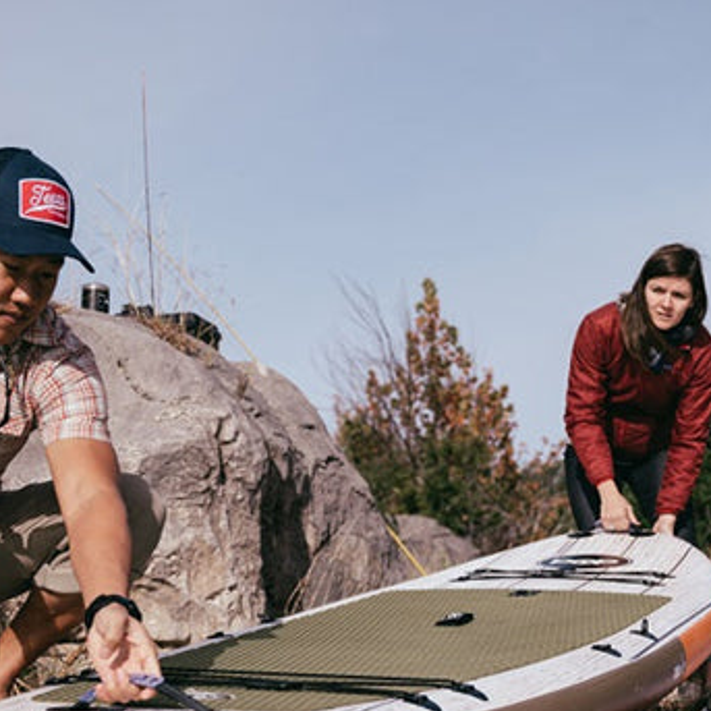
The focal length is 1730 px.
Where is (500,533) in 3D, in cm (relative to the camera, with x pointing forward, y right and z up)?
(1219, 103, -126)

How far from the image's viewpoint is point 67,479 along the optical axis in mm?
4236

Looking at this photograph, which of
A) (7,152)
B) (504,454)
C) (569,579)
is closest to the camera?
(7,152)

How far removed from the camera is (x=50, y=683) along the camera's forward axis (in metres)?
4.80

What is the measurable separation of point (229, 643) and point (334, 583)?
259 cm

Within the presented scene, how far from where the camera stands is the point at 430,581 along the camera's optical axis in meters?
6.42

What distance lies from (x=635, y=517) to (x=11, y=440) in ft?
10.3

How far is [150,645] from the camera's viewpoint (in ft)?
13.9

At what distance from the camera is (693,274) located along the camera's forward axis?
20.9ft

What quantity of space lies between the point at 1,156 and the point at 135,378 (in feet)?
10.5

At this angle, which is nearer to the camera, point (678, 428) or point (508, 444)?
point (678, 428)

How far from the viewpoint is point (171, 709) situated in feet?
13.9

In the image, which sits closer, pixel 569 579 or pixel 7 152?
pixel 7 152

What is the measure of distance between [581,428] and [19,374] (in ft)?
9.26

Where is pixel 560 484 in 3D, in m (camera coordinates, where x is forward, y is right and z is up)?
(16.07, 1.92, -1.20)

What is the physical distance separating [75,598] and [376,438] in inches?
353

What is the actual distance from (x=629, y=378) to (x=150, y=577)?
6.50 feet

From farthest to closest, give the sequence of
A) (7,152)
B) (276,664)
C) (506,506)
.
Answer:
1. (506,506)
2. (276,664)
3. (7,152)

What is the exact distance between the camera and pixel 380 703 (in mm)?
4359

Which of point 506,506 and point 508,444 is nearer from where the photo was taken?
point 506,506

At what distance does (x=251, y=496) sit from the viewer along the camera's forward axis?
6986 millimetres

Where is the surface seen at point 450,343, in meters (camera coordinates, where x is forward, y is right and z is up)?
(15.64, 0.86, 0.11)

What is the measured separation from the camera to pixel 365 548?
26.8 ft
